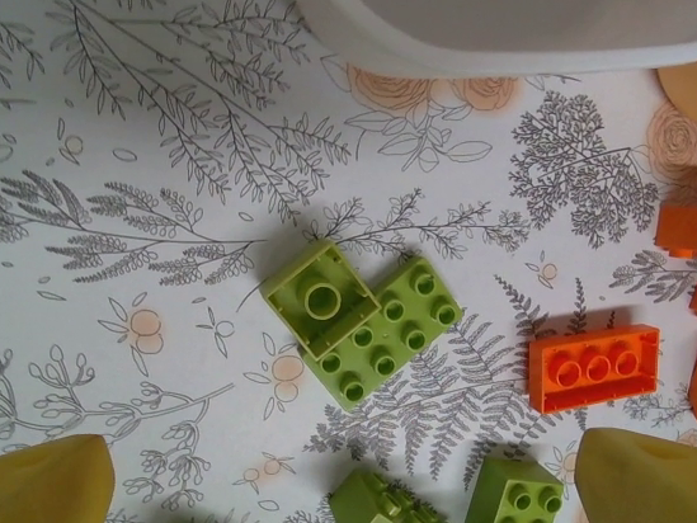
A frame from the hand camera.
Question: The green bricks @ (366, 328) or point (103, 472): which one is farther away from the camera?
Answer: The green bricks @ (366, 328).

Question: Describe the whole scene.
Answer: Green and orange plastic building bricks lie scattered on a pale surface printed with leaves, branches and flowers. Part of a white object shows at the top, and two yellow gripper fingertips reach in from the lower left and lower right.

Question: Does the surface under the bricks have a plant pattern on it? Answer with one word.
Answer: Yes

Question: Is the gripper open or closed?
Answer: The gripper is open.

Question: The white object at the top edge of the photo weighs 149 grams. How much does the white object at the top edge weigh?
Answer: 149 grams

